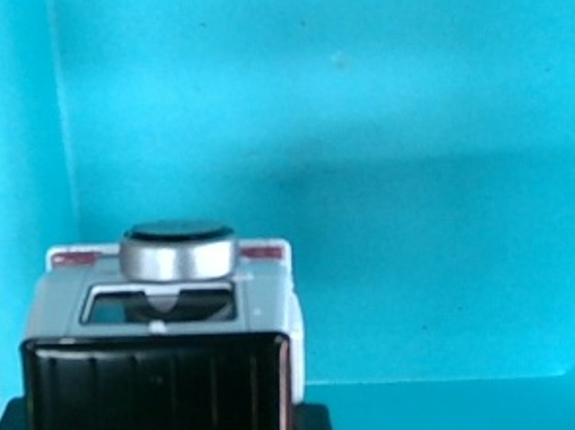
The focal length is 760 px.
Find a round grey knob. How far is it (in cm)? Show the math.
Location: (161, 253)
Edge pixels: (120, 252), (237, 252)
Size in pixels = 237 - 120 = 117 px
Actual size: about 2.1 cm
Distance from the camera = focal length * actual size / size in pixels = 760 * 2.1 / 117 = 13.6 cm
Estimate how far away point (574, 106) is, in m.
0.298
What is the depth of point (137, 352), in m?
0.120
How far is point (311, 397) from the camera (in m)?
0.342
